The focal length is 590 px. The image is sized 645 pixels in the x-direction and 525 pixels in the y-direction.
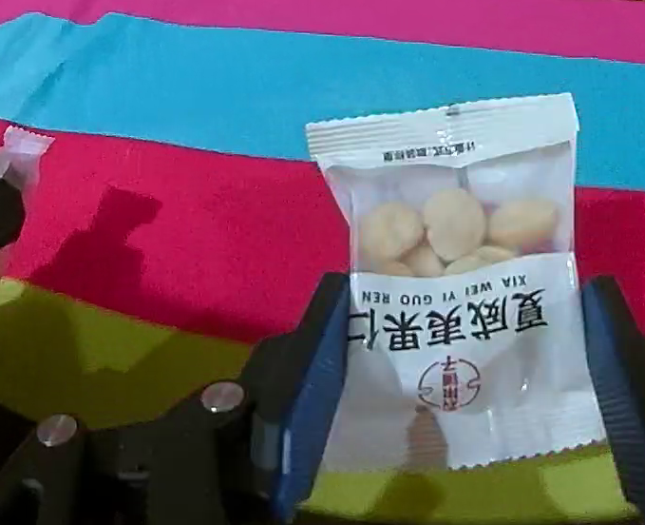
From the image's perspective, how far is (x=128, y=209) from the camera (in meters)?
0.20

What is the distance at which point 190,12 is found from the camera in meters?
0.24

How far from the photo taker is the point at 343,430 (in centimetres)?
11.9

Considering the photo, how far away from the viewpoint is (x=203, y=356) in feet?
0.57

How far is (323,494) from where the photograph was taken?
0.15 m

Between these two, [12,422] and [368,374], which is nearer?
[368,374]

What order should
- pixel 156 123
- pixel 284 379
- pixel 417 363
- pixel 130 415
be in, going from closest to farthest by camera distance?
pixel 284 379 < pixel 417 363 < pixel 130 415 < pixel 156 123

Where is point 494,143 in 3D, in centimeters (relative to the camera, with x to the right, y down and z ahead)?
(3.7, -2.6, 12.2)

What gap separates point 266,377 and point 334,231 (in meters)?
0.10

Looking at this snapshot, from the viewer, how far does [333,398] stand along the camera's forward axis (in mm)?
105

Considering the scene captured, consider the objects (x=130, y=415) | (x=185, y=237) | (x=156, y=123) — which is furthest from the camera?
(x=156, y=123)

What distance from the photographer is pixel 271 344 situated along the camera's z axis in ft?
0.33

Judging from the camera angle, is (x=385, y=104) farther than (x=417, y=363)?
Yes

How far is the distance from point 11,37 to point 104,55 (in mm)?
67

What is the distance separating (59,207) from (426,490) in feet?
0.51

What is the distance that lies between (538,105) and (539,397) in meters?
0.07

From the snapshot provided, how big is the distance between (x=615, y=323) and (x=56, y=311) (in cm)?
17.0

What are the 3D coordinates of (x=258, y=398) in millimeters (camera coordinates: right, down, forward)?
(-10, 21, 89)

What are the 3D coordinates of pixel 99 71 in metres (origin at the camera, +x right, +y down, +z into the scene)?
(-0.101, -0.076, 0.235)

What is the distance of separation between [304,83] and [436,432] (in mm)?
148

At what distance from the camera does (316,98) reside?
214mm

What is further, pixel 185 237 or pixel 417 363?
pixel 185 237

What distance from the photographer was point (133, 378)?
0.17 meters
